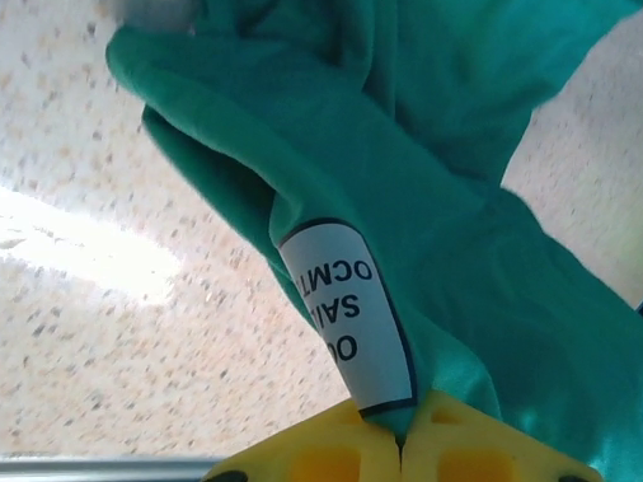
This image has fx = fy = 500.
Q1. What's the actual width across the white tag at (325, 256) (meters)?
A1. 0.012 m

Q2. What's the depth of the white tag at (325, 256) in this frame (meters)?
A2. 0.081 m

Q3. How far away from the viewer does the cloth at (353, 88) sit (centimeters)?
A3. 19.0 cm

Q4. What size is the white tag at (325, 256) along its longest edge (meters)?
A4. 0.033 m

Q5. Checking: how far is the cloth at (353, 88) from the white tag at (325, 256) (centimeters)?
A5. 12.4 cm

